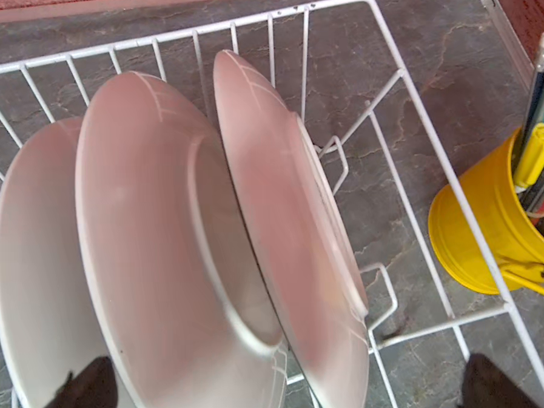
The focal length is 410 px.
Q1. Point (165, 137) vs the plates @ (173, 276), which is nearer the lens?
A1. the plates @ (173, 276)

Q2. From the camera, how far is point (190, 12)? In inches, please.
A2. 15.3 inches

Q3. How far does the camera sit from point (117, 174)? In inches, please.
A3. 6.2 inches

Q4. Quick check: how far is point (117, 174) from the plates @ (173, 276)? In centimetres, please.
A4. 4.2 centimetres

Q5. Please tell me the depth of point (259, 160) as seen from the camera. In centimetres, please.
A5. 16.1 centimetres

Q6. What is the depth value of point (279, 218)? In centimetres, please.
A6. 15.8 centimetres

